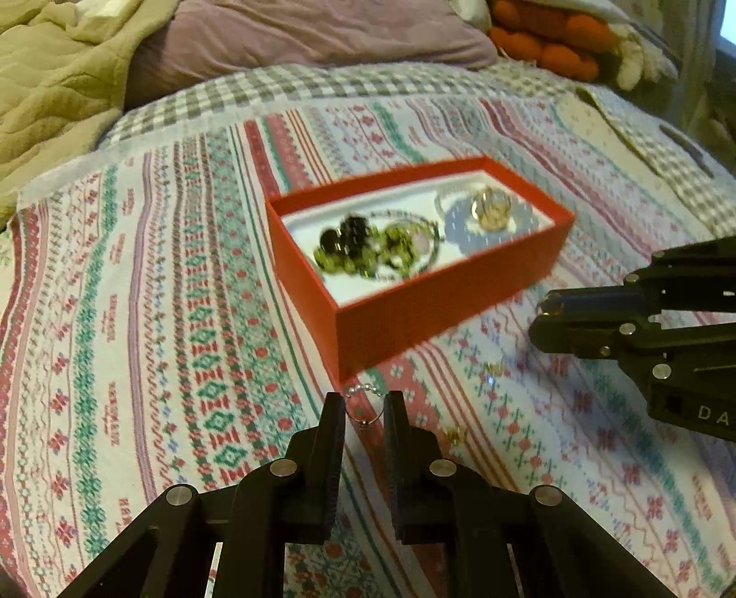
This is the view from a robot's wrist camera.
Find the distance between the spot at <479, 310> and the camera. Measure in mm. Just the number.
205
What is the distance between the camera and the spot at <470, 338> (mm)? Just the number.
197
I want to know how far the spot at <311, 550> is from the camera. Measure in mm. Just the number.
123
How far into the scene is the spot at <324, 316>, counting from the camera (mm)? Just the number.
155
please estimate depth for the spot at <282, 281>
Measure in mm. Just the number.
217
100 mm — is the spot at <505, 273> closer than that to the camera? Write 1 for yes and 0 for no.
0
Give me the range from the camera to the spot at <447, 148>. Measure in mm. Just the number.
333
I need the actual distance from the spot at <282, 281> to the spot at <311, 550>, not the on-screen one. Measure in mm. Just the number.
167
